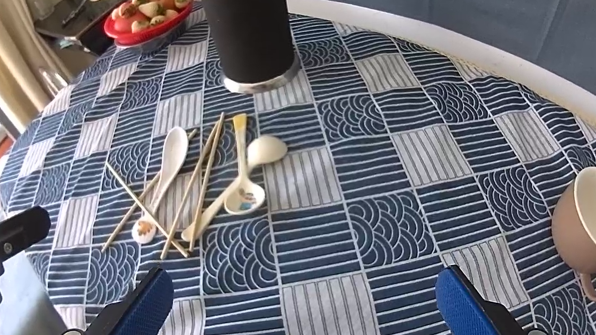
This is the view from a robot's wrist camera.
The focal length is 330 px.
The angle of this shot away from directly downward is 37°.
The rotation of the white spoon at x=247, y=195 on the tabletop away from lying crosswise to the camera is 87°.
